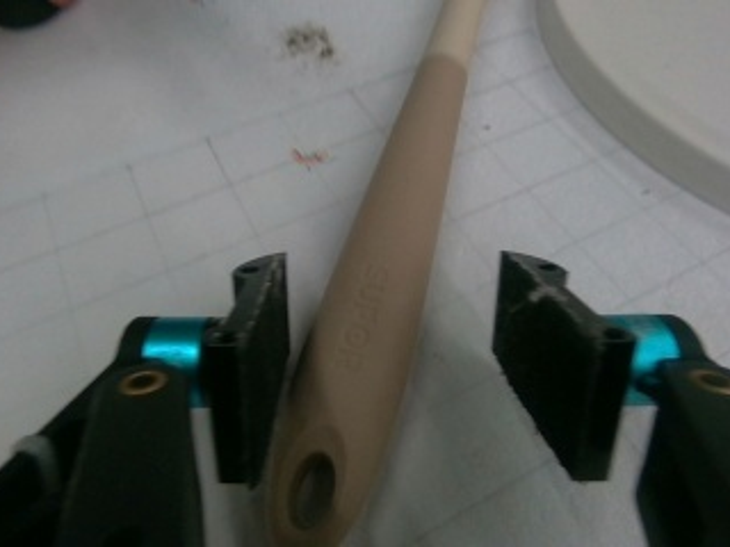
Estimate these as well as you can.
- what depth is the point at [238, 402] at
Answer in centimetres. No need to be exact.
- approximately 7 centimetres
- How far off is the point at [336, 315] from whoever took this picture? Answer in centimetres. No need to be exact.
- approximately 9 centimetres
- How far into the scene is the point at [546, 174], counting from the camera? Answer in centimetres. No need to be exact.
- approximately 14 centimetres
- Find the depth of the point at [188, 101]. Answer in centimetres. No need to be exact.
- approximately 16 centimetres
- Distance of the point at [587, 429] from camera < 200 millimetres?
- yes
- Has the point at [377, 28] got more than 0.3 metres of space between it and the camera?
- no
